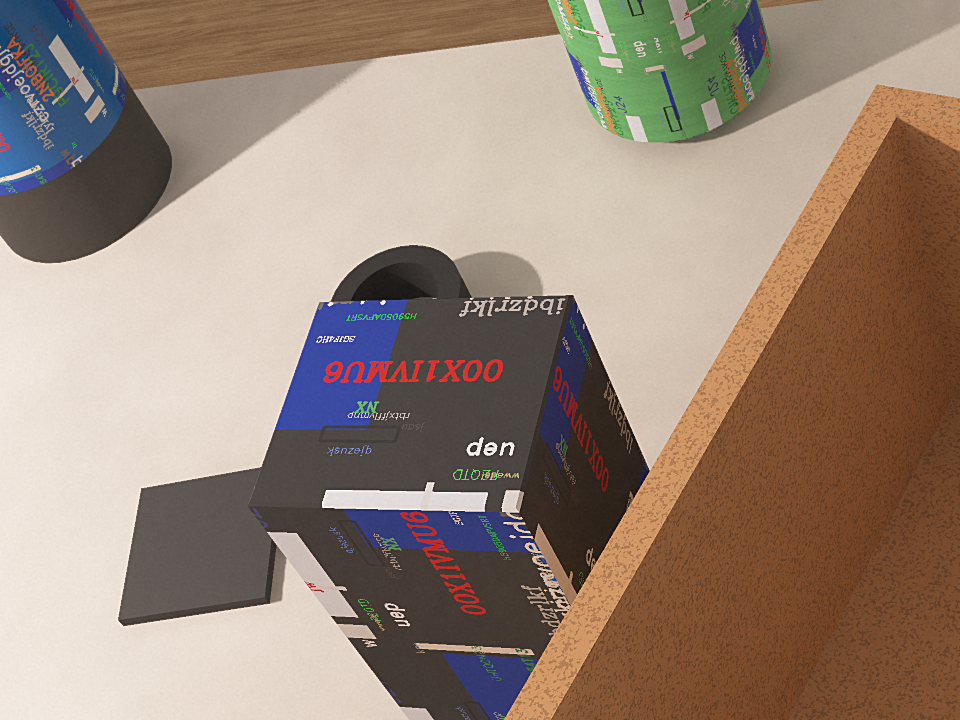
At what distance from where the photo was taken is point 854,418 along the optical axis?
457mm

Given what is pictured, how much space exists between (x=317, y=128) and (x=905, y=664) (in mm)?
331

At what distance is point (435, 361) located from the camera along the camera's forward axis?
0.430m

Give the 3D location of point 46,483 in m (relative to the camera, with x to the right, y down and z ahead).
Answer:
(-0.152, 0.043, 0.619)

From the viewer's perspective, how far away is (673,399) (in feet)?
1.816

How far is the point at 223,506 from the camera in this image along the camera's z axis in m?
0.580

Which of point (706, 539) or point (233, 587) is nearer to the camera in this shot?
point (706, 539)

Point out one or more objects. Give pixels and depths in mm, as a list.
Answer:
- tile (197, 550): 572 mm

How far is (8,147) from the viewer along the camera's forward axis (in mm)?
643

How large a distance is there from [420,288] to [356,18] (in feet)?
4.854

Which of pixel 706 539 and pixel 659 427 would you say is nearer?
pixel 706 539

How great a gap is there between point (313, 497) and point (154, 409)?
0.730 ft

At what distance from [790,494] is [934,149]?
9.2 cm

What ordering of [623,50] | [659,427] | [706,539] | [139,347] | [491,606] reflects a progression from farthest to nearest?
1. [139,347]
2. [623,50]
3. [659,427]
4. [491,606]
5. [706,539]

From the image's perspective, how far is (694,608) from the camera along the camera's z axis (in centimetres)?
40.4

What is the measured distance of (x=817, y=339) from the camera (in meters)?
0.425

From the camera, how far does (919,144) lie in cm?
43.5

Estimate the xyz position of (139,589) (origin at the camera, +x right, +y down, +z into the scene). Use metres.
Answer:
(-0.110, 0.074, 0.570)
